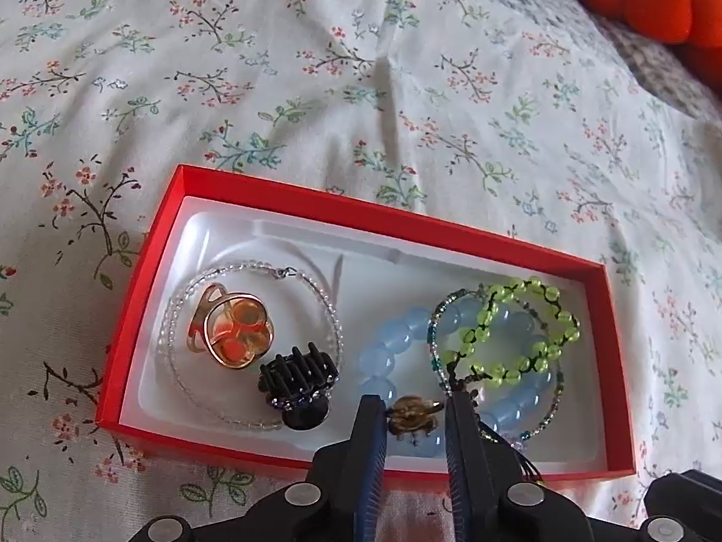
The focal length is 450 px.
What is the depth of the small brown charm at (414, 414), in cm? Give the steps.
Actual size: about 1.2 cm
Edge pixels: (414, 395), (416, 434)
Size in the image = sqrt((416 - 414)^2 + (434 - 395)^2) = 39 px
Distance from the camera = focal length * actual size / size in the image = 450 * 1.2 / 39 = 13.8 cm
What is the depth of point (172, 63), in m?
0.239
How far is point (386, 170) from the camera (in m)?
0.244
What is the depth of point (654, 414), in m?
0.241
